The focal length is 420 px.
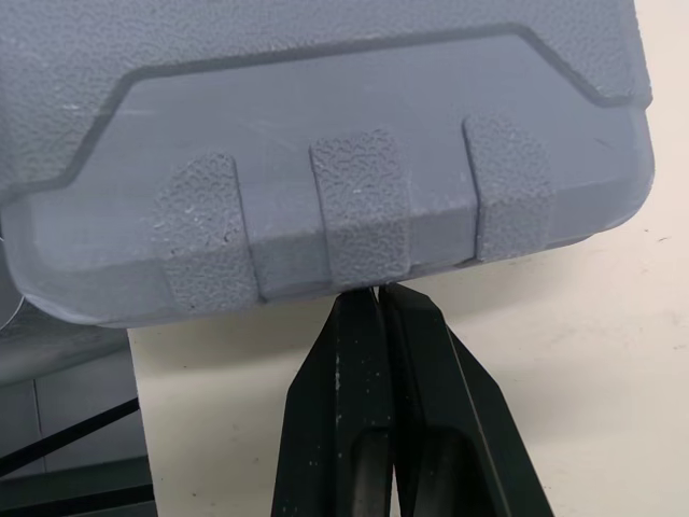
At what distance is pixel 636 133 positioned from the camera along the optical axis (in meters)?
0.07

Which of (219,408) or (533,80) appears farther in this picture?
(219,408)

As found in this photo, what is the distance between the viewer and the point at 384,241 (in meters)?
0.07

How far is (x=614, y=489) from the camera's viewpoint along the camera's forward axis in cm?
11.5

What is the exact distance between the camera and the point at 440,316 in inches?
2.99

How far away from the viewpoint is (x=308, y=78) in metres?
0.07

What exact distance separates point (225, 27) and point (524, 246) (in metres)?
0.06

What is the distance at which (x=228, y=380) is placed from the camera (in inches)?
4.37

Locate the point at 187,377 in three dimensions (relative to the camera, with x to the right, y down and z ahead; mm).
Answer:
(-41, 30, 111)

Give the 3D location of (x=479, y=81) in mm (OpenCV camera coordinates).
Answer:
(23, -30, 69)

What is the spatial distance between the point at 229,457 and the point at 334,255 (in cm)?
7.3

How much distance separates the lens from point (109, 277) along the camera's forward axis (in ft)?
0.22

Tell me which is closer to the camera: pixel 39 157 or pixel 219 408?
pixel 39 157

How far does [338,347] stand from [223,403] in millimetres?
57

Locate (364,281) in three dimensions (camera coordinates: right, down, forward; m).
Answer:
(0.004, 0.003, 0.073)

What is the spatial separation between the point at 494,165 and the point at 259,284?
4.3cm

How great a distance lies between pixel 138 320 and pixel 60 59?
4.2 centimetres

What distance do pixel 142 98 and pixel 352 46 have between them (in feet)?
0.11

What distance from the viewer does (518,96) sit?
6.9cm

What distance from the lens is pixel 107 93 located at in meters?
0.07
